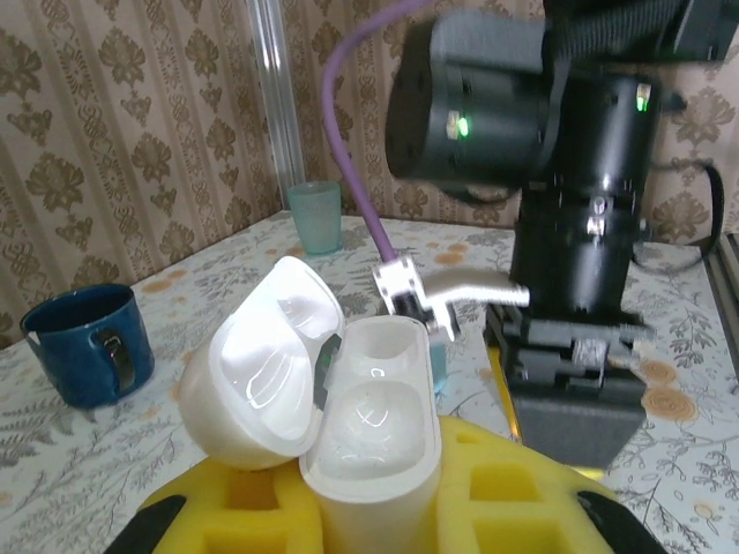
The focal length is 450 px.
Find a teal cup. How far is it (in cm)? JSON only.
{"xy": [314, 201], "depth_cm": 63.7}
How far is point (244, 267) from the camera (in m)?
0.66
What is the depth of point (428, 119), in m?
0.17
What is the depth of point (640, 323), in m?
0.20
